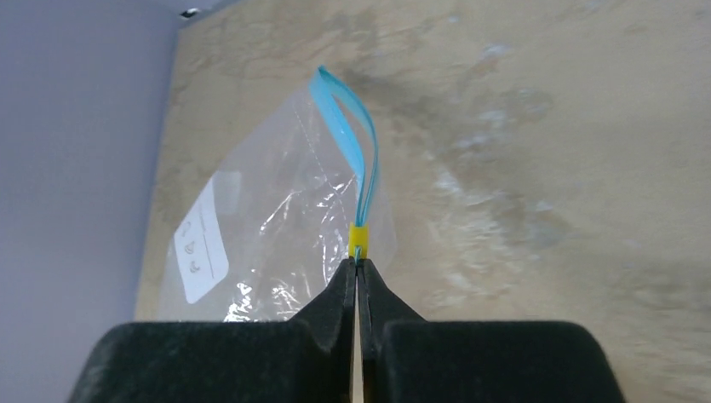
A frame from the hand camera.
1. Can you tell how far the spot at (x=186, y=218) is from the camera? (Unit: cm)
roughly 52.7 centimetres
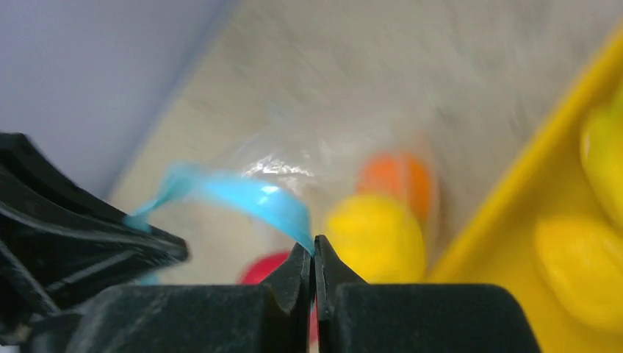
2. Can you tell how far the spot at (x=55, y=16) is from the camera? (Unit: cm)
roughly 42.7 centimetres
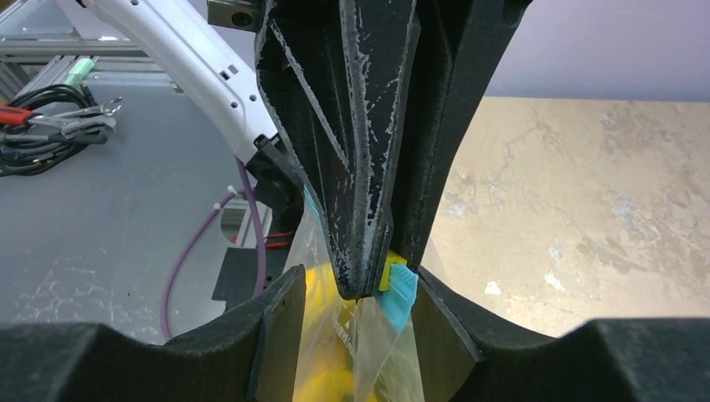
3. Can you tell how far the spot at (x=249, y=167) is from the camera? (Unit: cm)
roughly 35.6 centimetres
